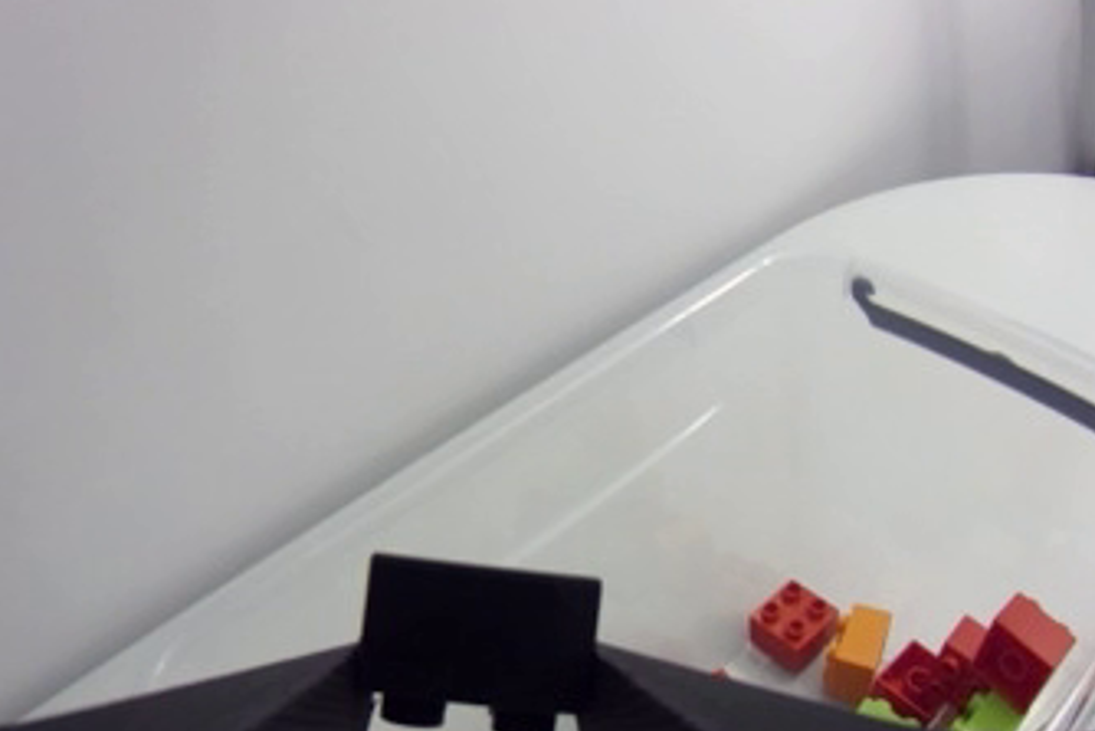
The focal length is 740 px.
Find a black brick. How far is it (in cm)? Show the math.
Pixel: (477, 637)
Opposite edges: (474, 703), (490, 570)
Apparent size = √((490 - 474)² + (703 - 570)²) = 134 px
Actual size ≈ 1.9 cm
Distance from the camera = focal length · actual size / apparent size = 740 · 1.9 / 134 = 10.5 cm
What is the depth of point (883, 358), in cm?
24.5
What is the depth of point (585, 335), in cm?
57.2
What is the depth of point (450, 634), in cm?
10.0
